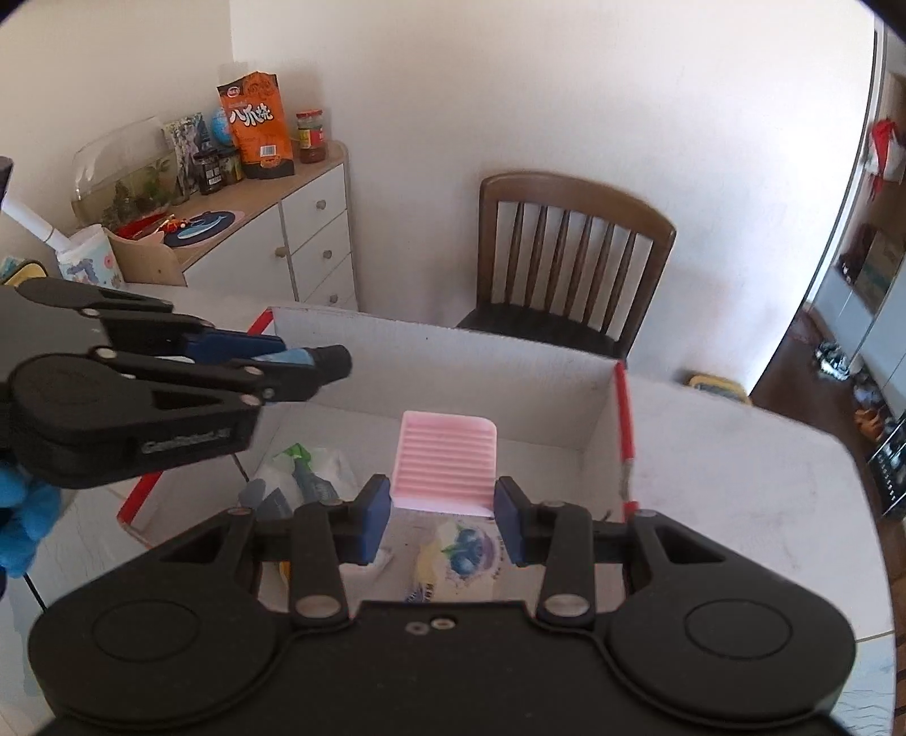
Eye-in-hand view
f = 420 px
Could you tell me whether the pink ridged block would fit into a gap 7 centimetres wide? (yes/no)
Yes
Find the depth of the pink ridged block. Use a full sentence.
The pink ridged block appears at a camera distance of 15.5 centimetres.
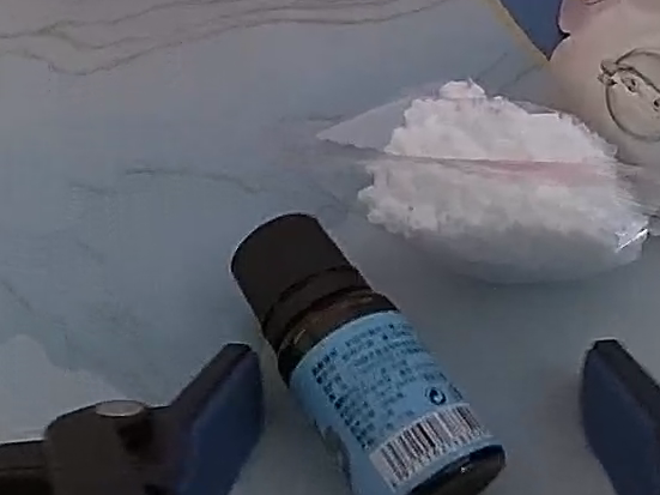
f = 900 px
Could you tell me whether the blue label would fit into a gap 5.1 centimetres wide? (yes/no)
Yes
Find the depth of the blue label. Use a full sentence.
The blue label appears at a camera distance of 13.9 centimetres.
